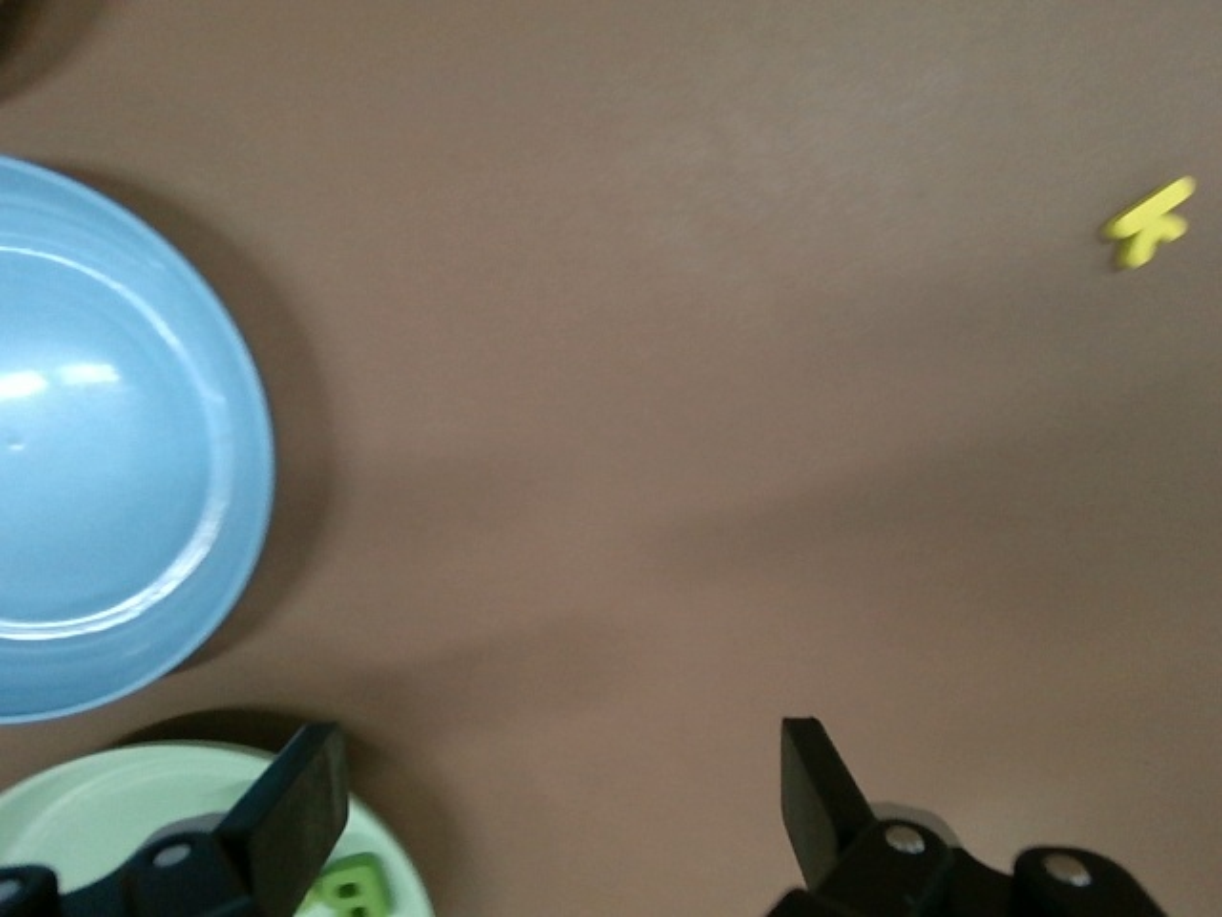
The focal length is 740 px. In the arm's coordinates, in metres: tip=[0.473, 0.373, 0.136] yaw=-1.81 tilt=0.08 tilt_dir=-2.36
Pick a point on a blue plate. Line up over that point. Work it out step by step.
Blue plate: pixel (138, 469)
Spot straight below the gripper: (560, 552)
Error right in the image ~ -0.160 m
Error up in the image ~ 0.039 m
Image right, in the arm's axes = (cos(yaw), sin(yaw)) = (cos(-1.81), sin(-1.81)) = (-0.237, -0.972)
Image up, in the arm's axes = (-sin(yaw), cos(yaw)) = (0.972, -0.237)
Move = error right * image right + error up * image up = -0.160 * (-0.237, -0.972) + 0.039 * (0.972, -0.237) = (0.076, 0.146) m
Goal = tip + move = (0.473, 0.373) + (0.076, 0.146) = (0.549, 0.519) m
Length of the move = sqrt(0.076**2 + 0.146**2) = 0.165 m
Already lined up (within 0.02 m)? 0.165 >= 0.02, so no
